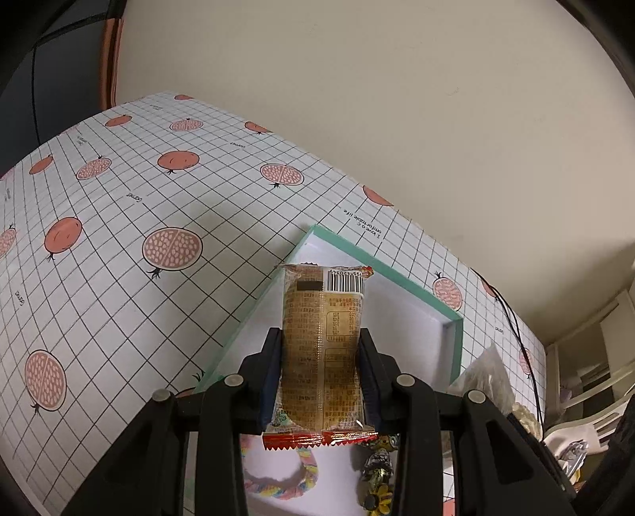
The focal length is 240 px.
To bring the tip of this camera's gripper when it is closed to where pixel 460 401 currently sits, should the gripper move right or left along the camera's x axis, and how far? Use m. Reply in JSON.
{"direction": "right", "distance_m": 0.051}

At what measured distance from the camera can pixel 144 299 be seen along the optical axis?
0.191 metres

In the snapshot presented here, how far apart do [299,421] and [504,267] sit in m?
0.528

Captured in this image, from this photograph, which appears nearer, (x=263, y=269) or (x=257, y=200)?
(x=263, y=269)

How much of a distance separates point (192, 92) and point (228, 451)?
690mm

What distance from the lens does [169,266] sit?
0.717 ft

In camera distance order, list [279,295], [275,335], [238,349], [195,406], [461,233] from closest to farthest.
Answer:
1. [195,406]
2. [275,335]
3. [238,349]
4. [279,295]
5. [461,233]

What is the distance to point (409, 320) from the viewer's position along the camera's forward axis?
0.918 ft

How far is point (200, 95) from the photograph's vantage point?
43.3 centimetres

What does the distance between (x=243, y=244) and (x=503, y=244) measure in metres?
0.480

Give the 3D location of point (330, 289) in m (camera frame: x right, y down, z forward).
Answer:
(0.007, 0.009, 0.114)

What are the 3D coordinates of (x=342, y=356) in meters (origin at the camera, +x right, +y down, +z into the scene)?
(0.013, 0.039, 0.105)

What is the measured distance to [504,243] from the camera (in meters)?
0.382

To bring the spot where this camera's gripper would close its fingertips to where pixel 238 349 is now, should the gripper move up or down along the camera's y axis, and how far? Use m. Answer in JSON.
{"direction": "down", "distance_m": 0.034}

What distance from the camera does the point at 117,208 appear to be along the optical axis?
0.229 m

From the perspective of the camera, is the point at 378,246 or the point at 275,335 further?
the point at 378,246

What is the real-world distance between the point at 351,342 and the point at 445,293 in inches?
11.89

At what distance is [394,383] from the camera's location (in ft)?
0.244

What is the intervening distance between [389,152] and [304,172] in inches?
6.11

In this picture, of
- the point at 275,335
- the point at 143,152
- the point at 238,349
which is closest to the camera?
the point at 275,335

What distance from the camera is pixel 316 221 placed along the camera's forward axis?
325mm

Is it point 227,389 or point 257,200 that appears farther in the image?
point 257,200

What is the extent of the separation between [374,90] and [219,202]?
311 mm

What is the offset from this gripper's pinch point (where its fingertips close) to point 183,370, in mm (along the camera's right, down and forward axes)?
(-111, 50, 41)

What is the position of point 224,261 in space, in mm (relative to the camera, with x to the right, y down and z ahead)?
(-96, -9, 245)

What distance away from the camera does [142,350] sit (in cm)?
16.6

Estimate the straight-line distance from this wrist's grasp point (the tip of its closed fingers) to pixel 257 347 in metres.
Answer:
0.093
